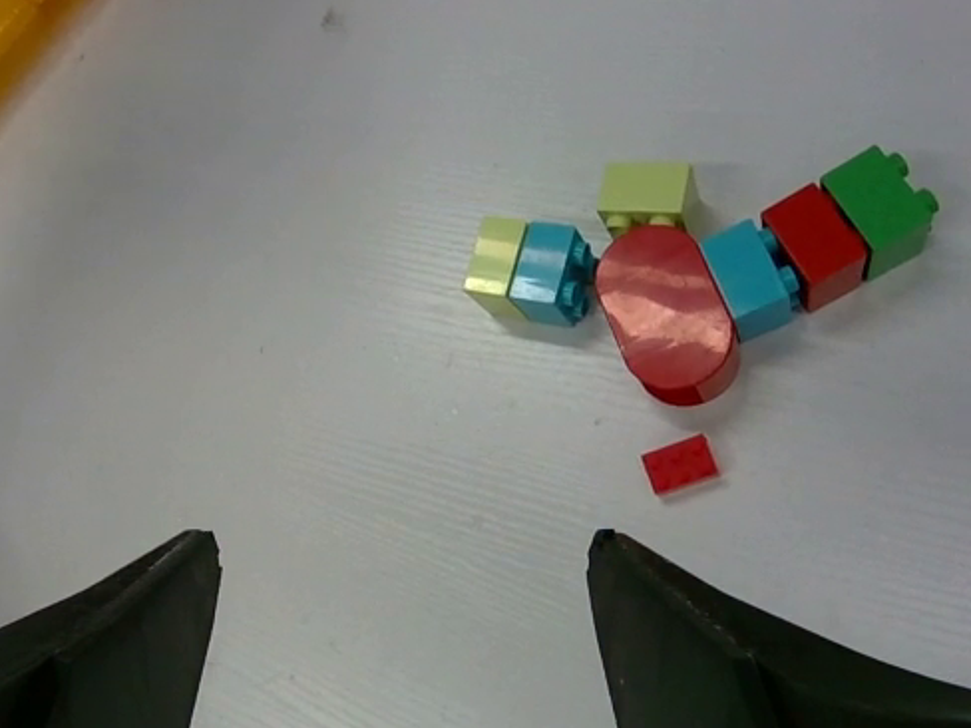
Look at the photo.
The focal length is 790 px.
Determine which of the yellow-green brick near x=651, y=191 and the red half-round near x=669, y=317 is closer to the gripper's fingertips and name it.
red half-round

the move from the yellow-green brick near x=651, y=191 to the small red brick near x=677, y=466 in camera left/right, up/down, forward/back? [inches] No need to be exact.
right by 0, then down by 4, then forward by 0

